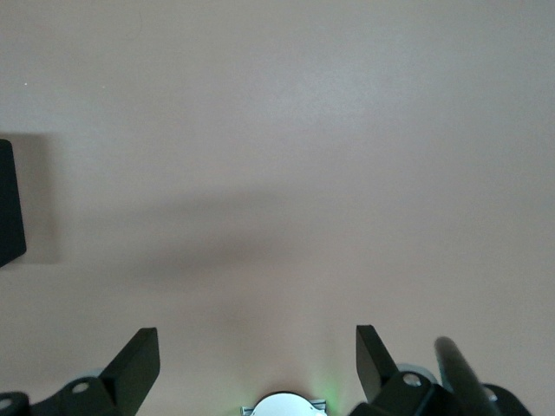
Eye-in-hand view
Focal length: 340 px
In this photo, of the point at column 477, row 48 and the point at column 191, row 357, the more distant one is the point at column 191, row 357.
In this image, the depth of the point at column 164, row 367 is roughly 0.714 m.
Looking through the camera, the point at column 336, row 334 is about 0.693 m away.
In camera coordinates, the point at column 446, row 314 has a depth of 0.679 m.
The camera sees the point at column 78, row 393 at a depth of 0.100 m.
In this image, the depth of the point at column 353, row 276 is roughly 0.666 m.
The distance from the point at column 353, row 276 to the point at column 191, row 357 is 0.382 m.
